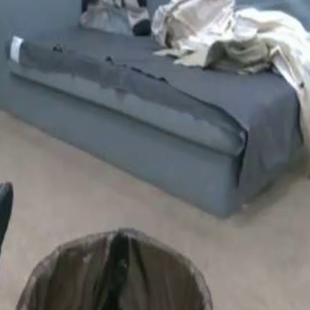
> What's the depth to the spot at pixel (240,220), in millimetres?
1202 mm
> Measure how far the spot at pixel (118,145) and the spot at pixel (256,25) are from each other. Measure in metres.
0.611 m
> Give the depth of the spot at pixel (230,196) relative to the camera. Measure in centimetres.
116.8 cm
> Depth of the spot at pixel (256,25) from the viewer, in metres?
1.479 m
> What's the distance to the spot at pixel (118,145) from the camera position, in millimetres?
1434 mm
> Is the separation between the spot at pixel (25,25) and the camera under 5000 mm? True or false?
true
